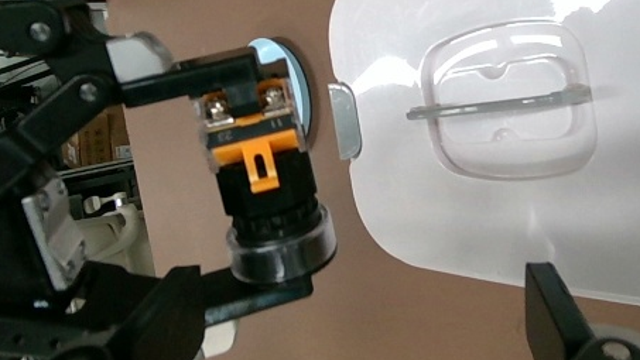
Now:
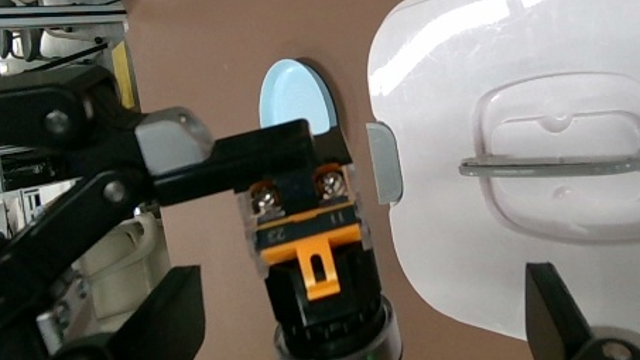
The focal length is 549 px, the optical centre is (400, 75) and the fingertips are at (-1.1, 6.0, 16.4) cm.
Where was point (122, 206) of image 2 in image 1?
[93, 106]
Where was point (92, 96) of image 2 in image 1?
[70, 15]
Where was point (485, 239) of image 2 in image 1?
[433, 184]
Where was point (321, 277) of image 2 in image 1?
[263, 174]
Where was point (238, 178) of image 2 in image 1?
[192, 85]
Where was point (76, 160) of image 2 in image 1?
[57, 67]
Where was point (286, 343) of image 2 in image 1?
[235, 238]
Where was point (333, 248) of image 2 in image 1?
[274, 151]
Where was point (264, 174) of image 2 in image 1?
[214, 82]
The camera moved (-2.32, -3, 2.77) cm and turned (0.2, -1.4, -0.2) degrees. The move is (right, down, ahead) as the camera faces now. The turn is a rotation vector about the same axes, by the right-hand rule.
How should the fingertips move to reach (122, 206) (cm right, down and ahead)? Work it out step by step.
Same point in image 1: (93, 106)
Lens distortion: small
Without the rotation = (93, 106) rotated by (-0.2, 1.4, 0.2) degrees = (110, 106)
Parallax in y = 106 - 206 = -100 px
Pixels from centre = 106 - 75 = 31 px
Depth = (focal length * move down - pixels from centre * move ahead) / parallax = (549 * (-3) - 31 * 2.77) / (-100) = (-1647 - 85.87) / (-100) = -1732.87 / (-100) = 17.3 cm
Right of the camera = (x - centre x) * depth / focal length = (122 - 400) * 17.3 / 549 = -8.8 cm
Down from the camera = (y - centre y) * depth / focal length = (206 - 75) * 17.3 / 549 = 4.1 cm
Offset = (right, down, depth) - fingertips = (-8.8, 4.1, 17.3) - (-1.1, 6.0, 16.4) = (-7.7, -1.9, 0.9) cm
Would closing now pinch that exact spot? no
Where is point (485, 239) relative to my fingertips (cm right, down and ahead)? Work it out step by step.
Same point in image 1: (433, 184)
Lens distortion: small
Without the rotation = (433, 184) rotated by (-0.2, 1.4, 0.2) degrees = (446, 186)
Parallax in y = 186 - 239 = -53 px
Pixels from centre = 186 - 75 = 111 px
Depth = (focal length * move down - pixels from centre * move ahead) / parallax = (549 * (-3) - 111 * 2.77) / (-53) = (-1647 - 307.47) / (-53) = -1954.47 / (-53) = 36.9 cm
Right of the camera = (x - centre x) * depth / focal length = (485 - 400) * 36.9 / 549 = 5.7 cm
Down from the camera = (y - centre y) * depth / focal length = (239 - 75) * 36.9 / 549 = 11.0 cm
Offset = (right, down, depth) - fingertips = (5.7, 11.0, 36.9) - (-1.1, 6.0, 16.4) = (6.8, 5.0, 20.5) cm
Would closing now pinch that exact spot? no
